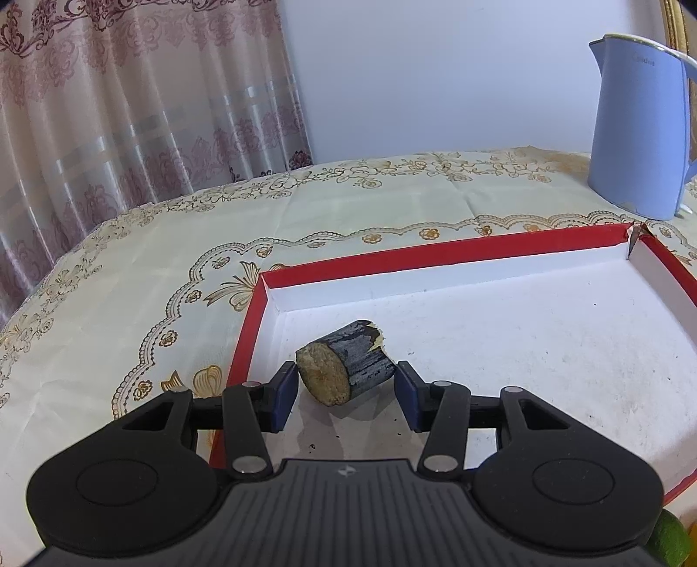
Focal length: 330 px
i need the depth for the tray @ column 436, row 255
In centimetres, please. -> About 21.1 centimetres.
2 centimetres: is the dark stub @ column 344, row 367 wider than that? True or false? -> True.
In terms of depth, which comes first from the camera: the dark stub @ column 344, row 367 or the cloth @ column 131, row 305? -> The dark stub.
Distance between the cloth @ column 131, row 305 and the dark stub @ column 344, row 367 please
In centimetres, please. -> About 26.0 centimetres.
